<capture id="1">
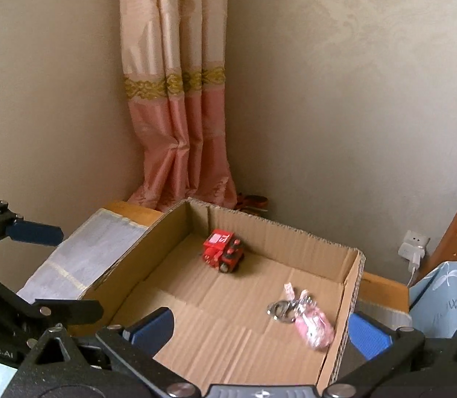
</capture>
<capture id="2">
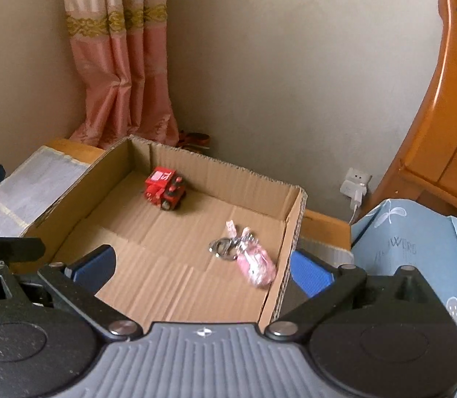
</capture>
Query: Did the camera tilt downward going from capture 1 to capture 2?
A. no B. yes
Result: B. yes
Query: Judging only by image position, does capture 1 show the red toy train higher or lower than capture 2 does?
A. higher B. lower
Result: B. lower
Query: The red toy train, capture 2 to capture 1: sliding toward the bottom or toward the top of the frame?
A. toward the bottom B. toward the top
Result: A. toward the bottom
